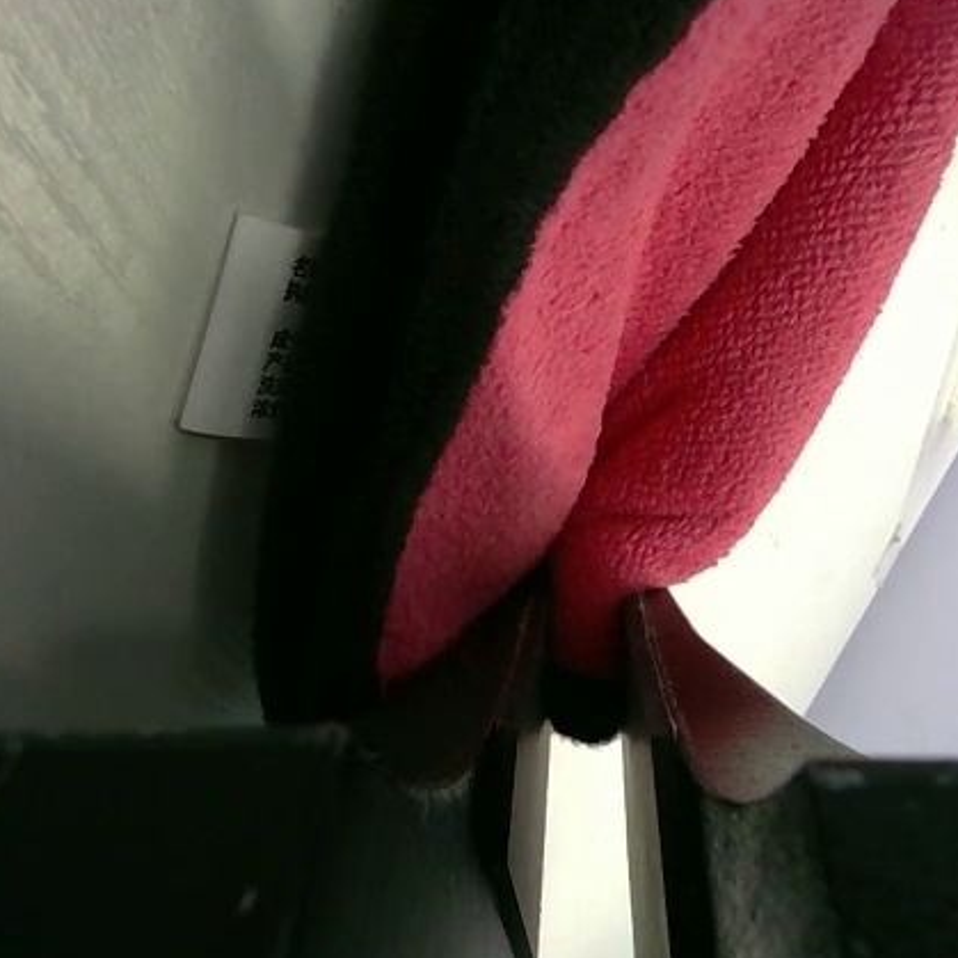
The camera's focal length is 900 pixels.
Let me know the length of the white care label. 2.1 centimetres.
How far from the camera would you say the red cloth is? 11.7 centimetres.
